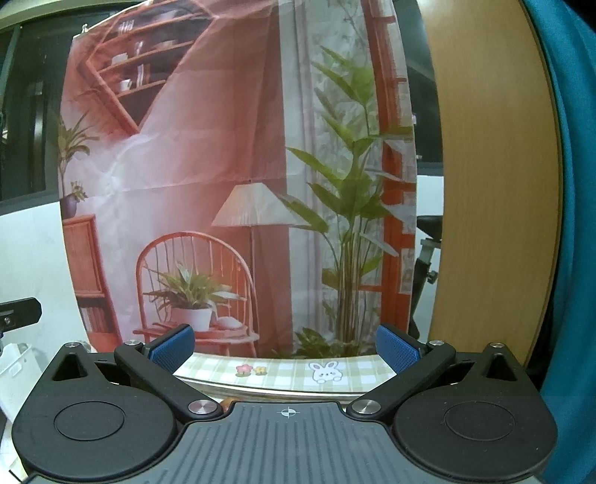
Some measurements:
depth from camera for pixel x=472, y=108
In m, please.
Answer:
0.464 m
Given pixel x=507, y=318 and pixel x=301, y=24, return the one farther from the camera.
Answer:
Pixel x=301, y=24
What's the range from the camera to pixel x=176, y=122? In m, please.
Answer:
0.723 m
Measure how far pixel x=472, y=108 and pixel x=507, y=318 are from each other. In m, please.
Answer:
0.478 m
depth check: pixel x=483, y=263 beyond pixel x=297, y=357? True or false?
Answer:
False
